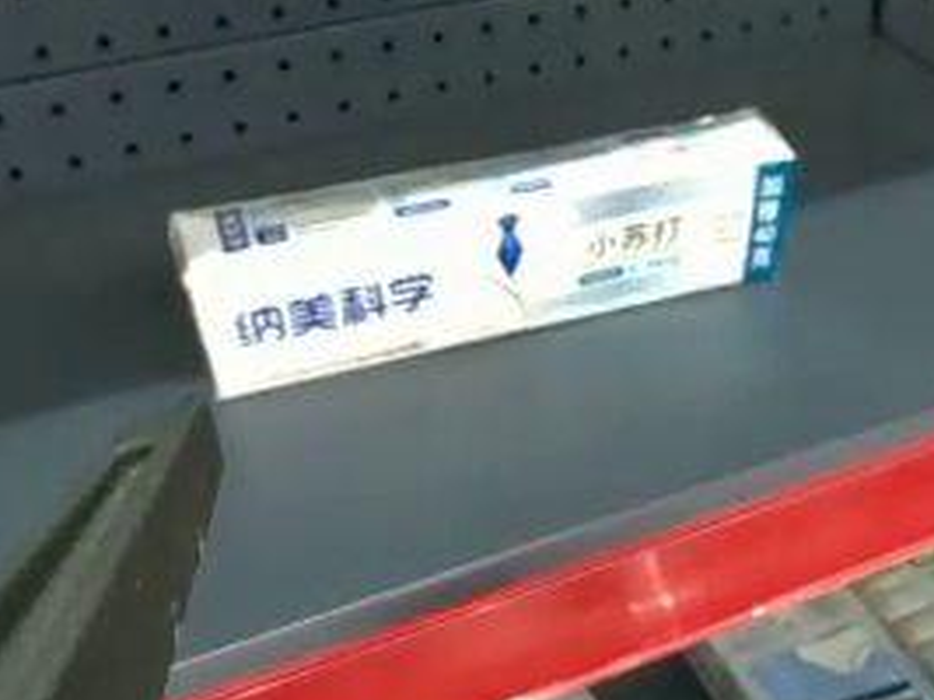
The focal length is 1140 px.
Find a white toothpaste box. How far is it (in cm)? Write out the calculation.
Location: (487, 239)
Opposite edges: (194, 307), (786, 201)
Apparent size = sqrt((786 - 194)^2 + (307 - 201)^2) = 601 px
Actual size ≈ 22.2 cm
Distance = focal length * actual size / apparent size = 1140 * 22.2 / 601 = 42.1 cm
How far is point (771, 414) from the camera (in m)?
0.397
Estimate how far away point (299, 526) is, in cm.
36.8
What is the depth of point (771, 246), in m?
0.450
